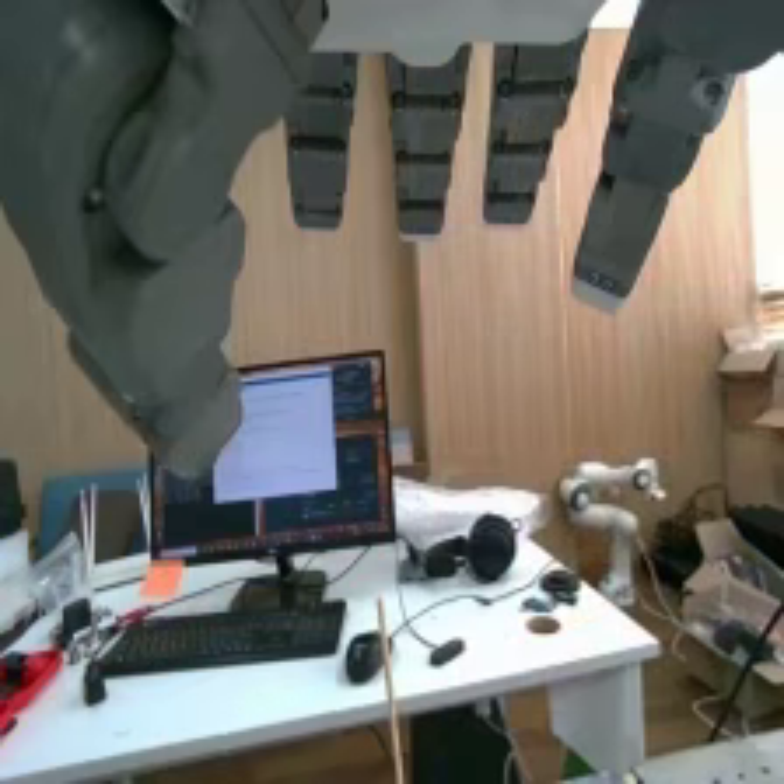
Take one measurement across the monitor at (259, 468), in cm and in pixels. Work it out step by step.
Physical size ≈ 52.1 cm
Opposite edges: (150, 475), (388, 461)
Size in the image = sqrt((388 - 150)^2 + (475 - 461)^2) = 238 px
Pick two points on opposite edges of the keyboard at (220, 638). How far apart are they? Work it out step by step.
Physical size ≈ 42.4 cm
Opposite edges: (111, 649), (341, 627)
Size in the image = sqrt((341 - 111)^2 + (649 - 627)^2) = 231 px
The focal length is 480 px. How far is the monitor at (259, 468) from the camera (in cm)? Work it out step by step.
Depth = focal length * physical size / size in the image = 480 * 52.1 / 238 = 105.1 cm
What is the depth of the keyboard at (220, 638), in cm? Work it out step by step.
Depth = focal length * physical size / size in the image = 480 * 42.4 / 231 = 88.1 cm
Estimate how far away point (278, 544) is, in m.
1.026
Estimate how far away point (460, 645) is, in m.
0.788
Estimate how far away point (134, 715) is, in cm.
71.4
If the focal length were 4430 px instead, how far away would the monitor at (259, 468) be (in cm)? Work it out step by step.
Depth = focal length * physical size / size in the image = 4430 * 52.1 / 238 = 969.8 cm
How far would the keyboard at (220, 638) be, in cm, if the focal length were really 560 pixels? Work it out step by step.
Depth = focal length * physical size / size in the image = 560 * 42.4 / 231 = 102.8 cm
